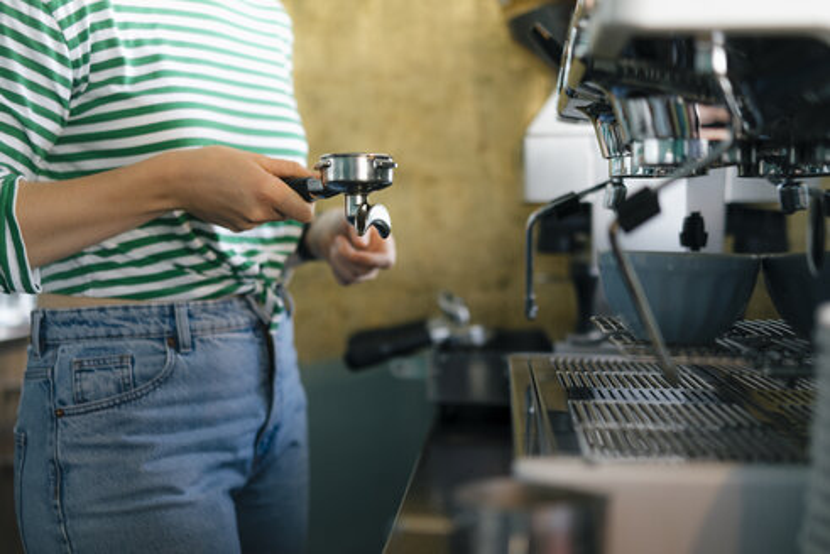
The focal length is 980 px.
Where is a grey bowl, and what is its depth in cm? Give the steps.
Position in the image: (683, 293)
Edge pixels: (604, 291), (751, 293)
Apparent size = sqrt((751 - 604)**2 + (293 - 291)**2) = 147 px
Physical size ~ 13.4 cm
Distance = focal length * physical size / apparent size = 980 * 13.4 / 147 = 89.3 cm
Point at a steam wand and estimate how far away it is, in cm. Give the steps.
Position in the image: (649, 208)
Edge pixels: (663, 374), (720, 36)
Apparent size = sqrt((720 - 663)**2 + (374 - 36)**2) = 343 px
Physical size ~ 26.9 cm
Distance = focal length * physical size / apparent size = 980 * 26.9 / 343 = 76.9 cm
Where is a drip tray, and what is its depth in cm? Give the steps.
Position in the image: (660, 412)
Edge pixels: (514, 402), (808, 423)
Apparent size = sqrt((808 - 514)**2 + (423 - 402)**2) = 295 px
Physical size ~ 24.5 cm
Distance = focal length * physical size / apparent size = 980 * 24.5 / 295 = 81.4 cm
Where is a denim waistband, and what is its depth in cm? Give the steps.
Position in the image: (144, 321)
Edge pixels: (32, 328), (261, 315)
Apparent size = sqrt((261 - 32)**2 + (328 - 315)**2) = 229 px
Physical size ~ 22.7 cm
Distance = focal length * physical size / apparent size = 980 * 22.7 / 229 = 97.1 cm
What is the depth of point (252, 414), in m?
1.05
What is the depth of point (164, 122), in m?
0.98
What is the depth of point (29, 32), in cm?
88.0
